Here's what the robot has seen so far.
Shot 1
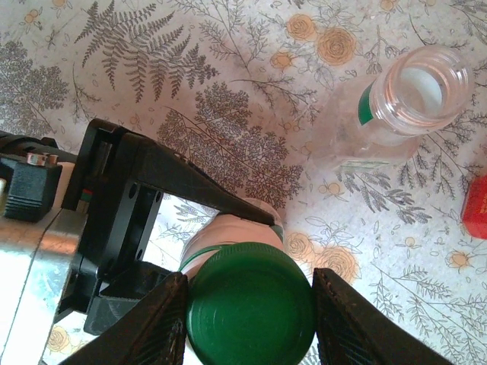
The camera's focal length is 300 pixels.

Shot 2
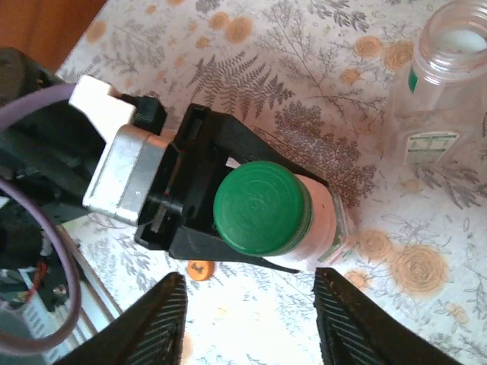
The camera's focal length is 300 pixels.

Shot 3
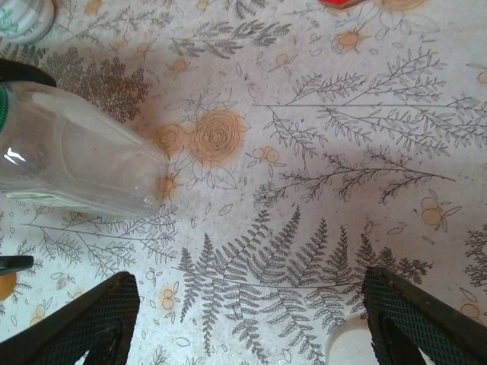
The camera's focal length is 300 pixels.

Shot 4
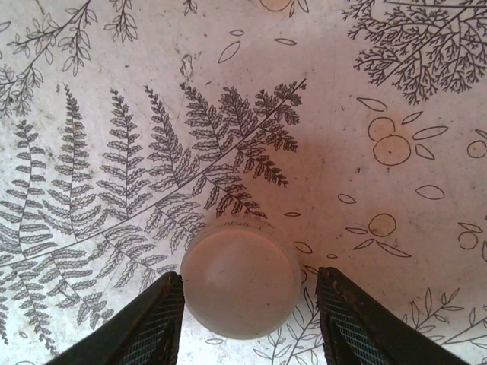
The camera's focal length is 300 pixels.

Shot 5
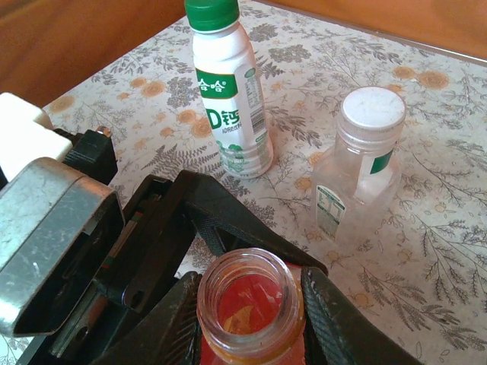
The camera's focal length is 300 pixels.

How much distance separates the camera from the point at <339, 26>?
Approx. 0.524 m.
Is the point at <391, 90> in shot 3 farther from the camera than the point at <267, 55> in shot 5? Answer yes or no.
No.
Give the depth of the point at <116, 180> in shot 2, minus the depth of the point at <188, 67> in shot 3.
-0.124 m.
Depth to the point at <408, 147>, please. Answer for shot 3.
Approx. 0.185 m.
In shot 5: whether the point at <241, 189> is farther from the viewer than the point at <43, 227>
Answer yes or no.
Yes.
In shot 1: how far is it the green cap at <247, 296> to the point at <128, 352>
Approx. 0.042 m.
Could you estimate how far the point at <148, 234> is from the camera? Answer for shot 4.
Approx. 0.108 m.
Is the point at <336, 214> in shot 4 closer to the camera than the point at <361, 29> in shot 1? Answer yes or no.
Yes.
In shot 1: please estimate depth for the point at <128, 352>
Approx. 0.052 m.
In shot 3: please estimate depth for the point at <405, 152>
Approx. 0.185 m.
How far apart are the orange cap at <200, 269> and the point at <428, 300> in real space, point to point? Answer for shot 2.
Approx. 0.227 m.
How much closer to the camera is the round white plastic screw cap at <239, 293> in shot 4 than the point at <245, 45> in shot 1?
0.211 m.
